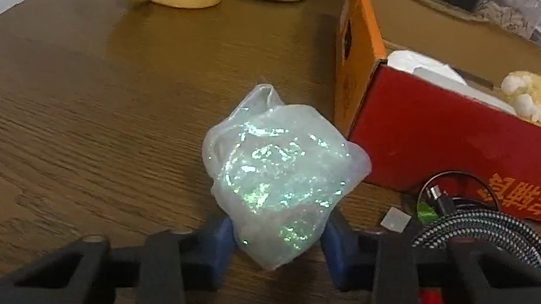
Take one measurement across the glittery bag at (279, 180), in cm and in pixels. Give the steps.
Physical size ≈ 5.0 cm
Endpoints: (215, 126), (326, 219)
Apparent size = √((326 - 215)² + (219 - 126)²) = 145 px
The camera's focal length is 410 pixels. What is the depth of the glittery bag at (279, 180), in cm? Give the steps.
Depth = focal length · physical size / apparent size = 410 · 5.0 / 145 = 14.1 cm
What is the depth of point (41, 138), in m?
0.182
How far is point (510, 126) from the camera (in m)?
0.185
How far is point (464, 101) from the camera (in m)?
0.181
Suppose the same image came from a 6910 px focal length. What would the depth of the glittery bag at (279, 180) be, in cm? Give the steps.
Depth = focal length · physical size / apparent size = 6910 · 5.0 / 145 = 238.3 cm
